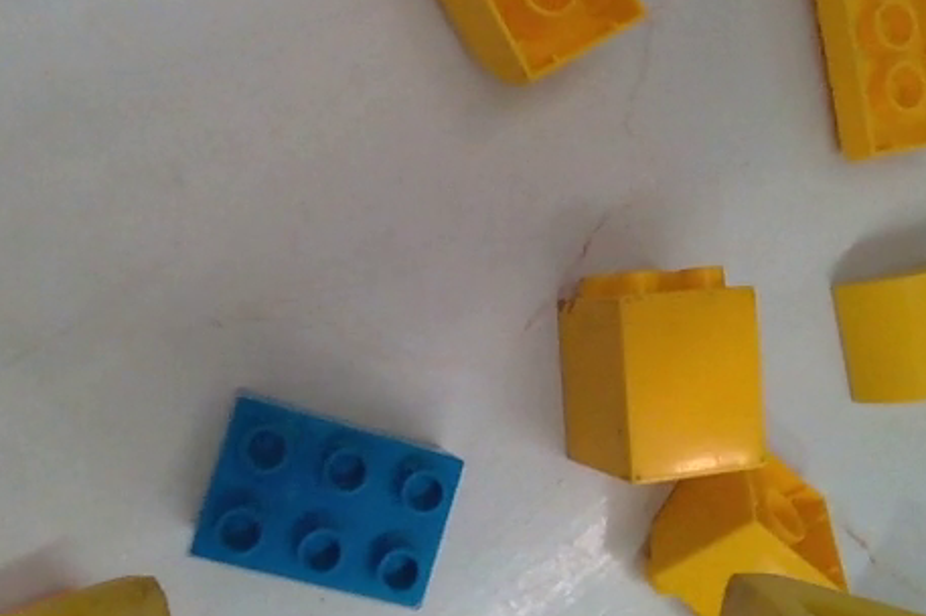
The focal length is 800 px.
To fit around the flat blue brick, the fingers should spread 3.1 centimetres.
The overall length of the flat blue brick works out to 4.7 centimetres.
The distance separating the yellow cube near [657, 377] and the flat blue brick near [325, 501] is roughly 7.0 centimetres.
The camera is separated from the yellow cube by 16.0 centimetres.
